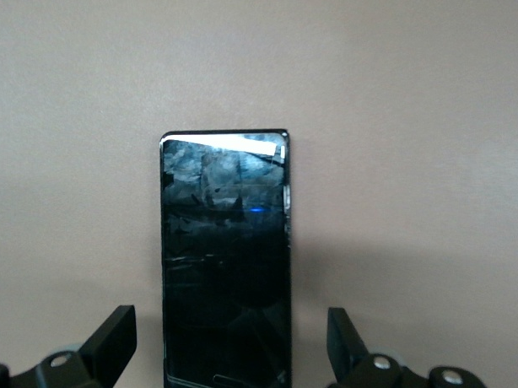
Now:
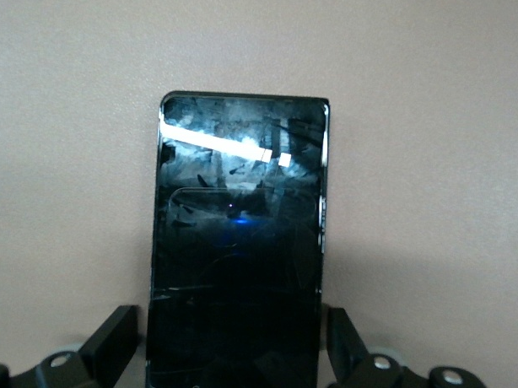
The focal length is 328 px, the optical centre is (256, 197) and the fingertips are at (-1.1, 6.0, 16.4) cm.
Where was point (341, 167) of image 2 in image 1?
[303, 179]
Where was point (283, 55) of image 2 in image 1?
[252, 95]
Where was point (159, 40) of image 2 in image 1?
[156, 90]
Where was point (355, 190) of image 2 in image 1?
[318, 196]
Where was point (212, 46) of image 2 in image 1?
[196, 93]
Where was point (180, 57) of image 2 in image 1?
[172, 103]
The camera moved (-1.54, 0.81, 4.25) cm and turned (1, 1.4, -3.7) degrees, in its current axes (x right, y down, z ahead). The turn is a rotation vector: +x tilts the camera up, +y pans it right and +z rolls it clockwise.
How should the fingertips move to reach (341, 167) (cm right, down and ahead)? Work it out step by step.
Match in image 1: (303, 179)
Lens distortion: small
Without the rotation = (303, 179) rotated by (-1, -1.4, 3.7) degrees = (296, 188)
Disparity in x = 296 − 341 = -45 px
Pixels from centre = 296 − 256 = 40 px
Depth = (focal length × move right − pixels from centre × move ahead) / disparity = (328 × (-1.54) − 40 × 4.25) / (-45) = (-505.12 − 170) / (-45) = -675.12 / (-45) = 15.0 cm
Right of the camera = (x − centre x) × depth / focal length = (341 − 256) × 15.0 / 328 = 3.9 cm
Down from the camera = (y − centre y) × depth / focal length = (167 − 197) × 15.0 / 328 = -1.4 cm
From the fingertips = (right, down, depth) − fingertips = (3.9, -1.4, 15.0) − (-1.1, 6.0, 16.4) = (5.0, -7.4, -1.4) cm
Between the fingers? no
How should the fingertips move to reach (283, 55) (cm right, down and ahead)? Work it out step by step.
Match in image 1: (252, 95)
Lens distortion: small
Without the rotation = (252, 95) rotated by (-1, -1.4, 3.7) degrees = (250, 101)
Disparity in y = 101 − 55 = 46 px
Pixels from centre = 101 − 197 = -96 px
Depth = (focal length × move down − pixels from centre × move ahead) / disparity = (328 × 0.81 − (-96) × 4.25) / 46 = (265.68 − (-408)) / 46 = 673.68 / 46 = 14.6 cm
Right of the camera = (x − centre x) × depth / focal length = (283 − 256) × 14.6 / 328 = 1.2 cm
Down from the camera = (y − centre y) × depth / focal length = (55 − 197) × 14.6 / 328 = -6.3 cm
From the fingertips = (right, down, depth) − fingertips = (1.2, -6.3, 14.6) − (-1.1, 6.0, 16.4) = (2.3, -12.3, -1.8) cm
Between the fingers? no
